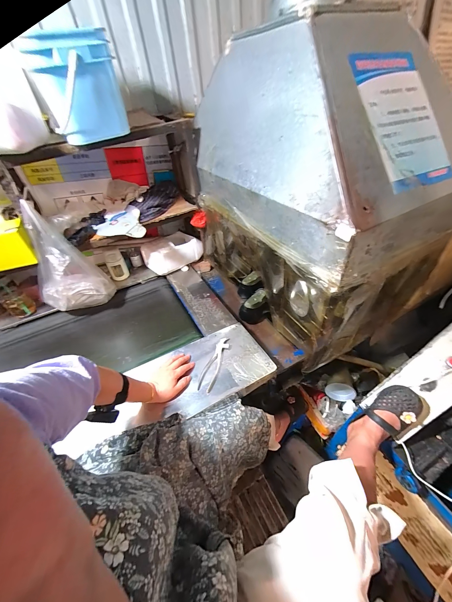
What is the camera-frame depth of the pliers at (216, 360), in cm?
72.2
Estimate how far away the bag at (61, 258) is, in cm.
80.5
